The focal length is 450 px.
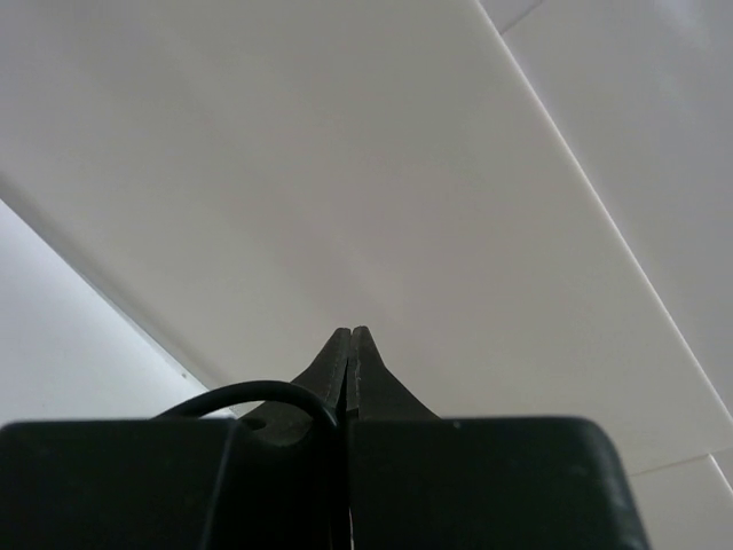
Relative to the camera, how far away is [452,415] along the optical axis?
1.937 ft

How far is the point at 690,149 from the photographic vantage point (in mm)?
396

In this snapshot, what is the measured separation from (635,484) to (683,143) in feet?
1.396

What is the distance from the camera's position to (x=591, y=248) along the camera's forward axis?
451 mm

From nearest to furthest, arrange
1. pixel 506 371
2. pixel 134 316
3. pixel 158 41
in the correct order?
pixel 158 41, pixel 506 371, pixel 134 316

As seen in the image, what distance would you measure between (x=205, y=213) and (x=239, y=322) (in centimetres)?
14.8

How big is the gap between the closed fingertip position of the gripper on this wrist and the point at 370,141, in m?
0.325

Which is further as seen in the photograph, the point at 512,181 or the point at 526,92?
the point at 512,181

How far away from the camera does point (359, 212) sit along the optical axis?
1.557 feet

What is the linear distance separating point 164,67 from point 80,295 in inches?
11.93

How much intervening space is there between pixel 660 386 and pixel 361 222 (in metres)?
0.390

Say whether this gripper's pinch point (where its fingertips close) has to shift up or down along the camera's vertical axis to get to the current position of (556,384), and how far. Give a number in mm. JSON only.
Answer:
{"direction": "down", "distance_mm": 108}

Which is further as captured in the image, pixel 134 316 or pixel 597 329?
pixel 134 316

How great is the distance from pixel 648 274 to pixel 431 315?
0.228 metres

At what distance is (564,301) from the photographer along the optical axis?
0.484 m

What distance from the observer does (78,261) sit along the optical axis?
571 millimetres

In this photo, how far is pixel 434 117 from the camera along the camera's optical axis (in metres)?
0.416

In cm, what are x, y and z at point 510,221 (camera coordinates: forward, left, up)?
(45.2, -14.1, 5.6)

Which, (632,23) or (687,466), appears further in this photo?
(687,466)

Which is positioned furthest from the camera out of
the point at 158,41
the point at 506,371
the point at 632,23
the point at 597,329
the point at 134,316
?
the point at 134,316

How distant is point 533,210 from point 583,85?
117mm

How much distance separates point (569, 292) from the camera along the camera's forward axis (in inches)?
18.85

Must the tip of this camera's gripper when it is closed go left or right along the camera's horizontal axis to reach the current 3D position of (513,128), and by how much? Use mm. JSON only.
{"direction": "right", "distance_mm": 137}

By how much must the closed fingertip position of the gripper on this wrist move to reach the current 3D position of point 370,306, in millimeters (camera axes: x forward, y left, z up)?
(381, -7, -14)

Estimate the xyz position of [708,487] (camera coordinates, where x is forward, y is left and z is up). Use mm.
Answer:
(542, -411, -253)

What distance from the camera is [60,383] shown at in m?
0.491

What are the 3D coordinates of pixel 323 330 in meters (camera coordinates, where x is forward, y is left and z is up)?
(0.560, 0.056, -0.065)
